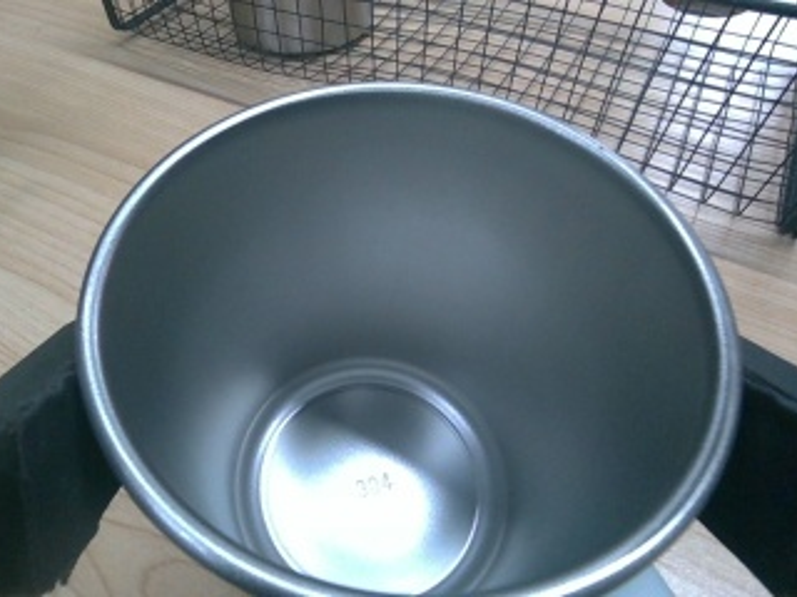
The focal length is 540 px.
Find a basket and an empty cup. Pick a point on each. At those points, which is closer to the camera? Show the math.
Basket: pixel (581, 85), depth ≈ 27.9 cm
Empty cup: pixel (409, 249), depth ≈ 10.6 cm
Compare the depths: 10.6 < 27.9
Answer: empty cup
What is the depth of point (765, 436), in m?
0.065
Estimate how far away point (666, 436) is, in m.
0.070
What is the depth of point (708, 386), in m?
0.066
